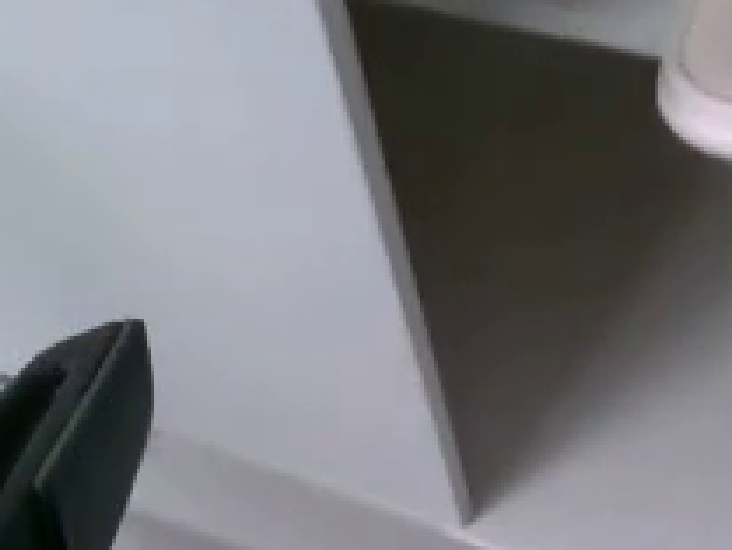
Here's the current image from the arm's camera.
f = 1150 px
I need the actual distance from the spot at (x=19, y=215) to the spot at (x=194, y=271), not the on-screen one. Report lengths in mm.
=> The spot at (x=19, y=215) and the spot at (x=194, y=271) are 78 millimeters apart.
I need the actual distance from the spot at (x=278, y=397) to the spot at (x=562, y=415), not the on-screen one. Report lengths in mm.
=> The spot at (x=278, y=397) and the spot at (x=562, y=415) are 132 millimeters apart.
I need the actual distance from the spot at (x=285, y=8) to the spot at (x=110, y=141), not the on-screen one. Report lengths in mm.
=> The spot at (x=285, y=8) and the spot at (x=110, y=141) are 109 millimeters apart.
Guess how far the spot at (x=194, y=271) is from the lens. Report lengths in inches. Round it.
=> Seen from the camera, the spot at (x=194, y=271) lies at a depth of 17 inches.
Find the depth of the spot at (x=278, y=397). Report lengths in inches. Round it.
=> The depth of the spot at (x=278, y=397) is 18 inches.
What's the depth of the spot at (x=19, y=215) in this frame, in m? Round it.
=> The spot at (x=19, y=215) has a depth from the camera of 0.45 meters.
